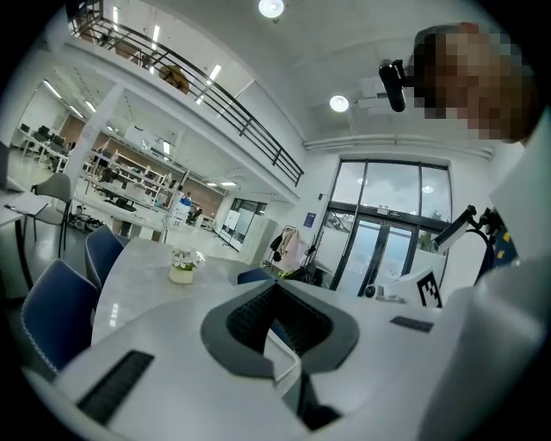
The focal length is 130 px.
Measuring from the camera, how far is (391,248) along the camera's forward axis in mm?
2365

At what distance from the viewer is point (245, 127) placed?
2689 mm

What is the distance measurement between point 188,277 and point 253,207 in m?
5.025

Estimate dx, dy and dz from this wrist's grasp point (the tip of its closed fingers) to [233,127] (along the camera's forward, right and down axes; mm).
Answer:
(2427, -908, -2105)

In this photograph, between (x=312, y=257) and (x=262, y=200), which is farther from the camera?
(x=262, y=200)

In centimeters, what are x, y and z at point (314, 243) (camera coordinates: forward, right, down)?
(341.0, 109.8, 65.5)

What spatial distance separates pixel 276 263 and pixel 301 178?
2.929m

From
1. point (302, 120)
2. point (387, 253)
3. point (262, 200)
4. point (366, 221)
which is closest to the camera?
point (387, 253)

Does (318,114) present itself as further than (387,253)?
Yes

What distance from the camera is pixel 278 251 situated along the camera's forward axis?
11.517ft

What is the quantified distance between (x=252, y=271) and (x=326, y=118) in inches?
181.46

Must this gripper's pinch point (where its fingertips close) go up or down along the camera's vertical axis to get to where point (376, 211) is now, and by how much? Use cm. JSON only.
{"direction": "up", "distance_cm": 24.3}

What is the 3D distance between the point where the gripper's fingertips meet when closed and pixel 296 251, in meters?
3.488

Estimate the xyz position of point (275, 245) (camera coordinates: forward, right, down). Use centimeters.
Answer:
(363.2, 5.9, 73.2)

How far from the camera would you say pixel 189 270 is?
1.927 feet

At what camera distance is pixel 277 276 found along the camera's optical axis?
10.647 ft

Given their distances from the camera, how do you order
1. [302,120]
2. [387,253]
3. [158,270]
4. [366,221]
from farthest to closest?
[302,120] > [366,221] > [387,253] > [158,270]

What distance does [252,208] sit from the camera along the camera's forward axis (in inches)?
218.55

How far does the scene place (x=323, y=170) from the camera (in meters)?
3.943

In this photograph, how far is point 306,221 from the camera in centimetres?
374.4

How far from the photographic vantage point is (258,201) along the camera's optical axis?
5.356 m

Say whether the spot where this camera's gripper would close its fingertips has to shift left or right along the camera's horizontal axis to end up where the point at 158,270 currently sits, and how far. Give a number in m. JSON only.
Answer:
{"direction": "left", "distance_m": 0.634}

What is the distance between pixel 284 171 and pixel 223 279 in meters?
3.602

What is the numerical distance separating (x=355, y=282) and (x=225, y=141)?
166.58 inches

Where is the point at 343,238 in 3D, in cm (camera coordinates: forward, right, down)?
(313.0, 180.7, 49.4)

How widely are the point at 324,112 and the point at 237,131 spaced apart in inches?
106.60

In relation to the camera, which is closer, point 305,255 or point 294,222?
point 305,255
